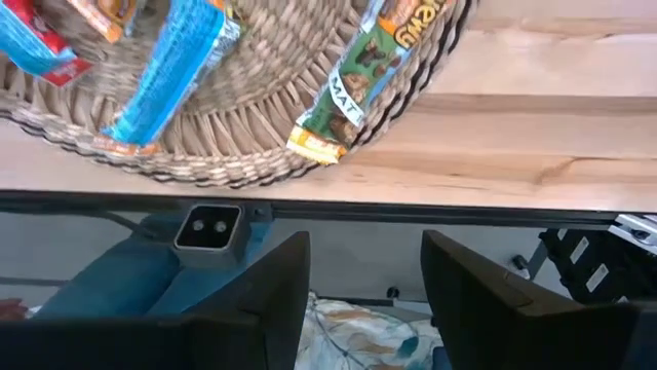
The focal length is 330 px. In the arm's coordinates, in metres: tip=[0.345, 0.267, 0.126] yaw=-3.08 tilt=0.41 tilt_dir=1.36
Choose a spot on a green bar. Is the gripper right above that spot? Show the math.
Green bar: at (366, 76)
Going straight down, the gripper lands at: (377, 88)
Gap right in the image ≈ -0.005 m
Gap up in the image ≈ 0.008 m
Image right, in the arm's axes = (cos(yaw), sin(yaw)) = (cos(-3.08), sin(-3.08)) = (-0.998, -0.062)
Image up, in the arm's axes = (-sin(yaw), cos(yaw)) = (0.062, -0.998)
Move = gap right × image right + gap up × image up = -0.005 × (-0.998, -0.062) + 0.008 × (0.062, -0.998) = (0.005, -0.008) m
New position = tip + move = (0.345, 0.267) + (0.005, -0.008) = (0.350, 0.259) m
Length of the move = √(0.005² + (-0.008)²) = 0.009 m
Lined up (within 0.02 m)? 0.009 < 0.02, so yes
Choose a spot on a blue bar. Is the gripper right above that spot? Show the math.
Blue bar: at (168, 71)
Going straight down, the gripper lands at: (377, 88)
Gap right in the image ≈ -0.115 m
Gap up in the image ≈ 0.009 m
Image right, in the arm's axes = (cos(yaw), sin(yaw)) = (cos(-3.08), sin(-3.08)) = (-0.998, -0.062)
Image up, in the arm's axes = (-sin(yaw), cos(yaw)) = (0.062, -0.998)
Move = gap right × image right + gap up × image up = -0.115 × (-0.998, -0.062) + 0.009 × (0.062, -0.998) = (0.115, -0.002) m
New position = tip + move = (0.345, 0.267) + (0.115, -0.002) = (0.460, 0.265) m
Length of the move = √(0.115² + (-0.002)²) = 0.115 m
Lined up (within 0.02 m)? 0.115 ≥ 0.02, so no
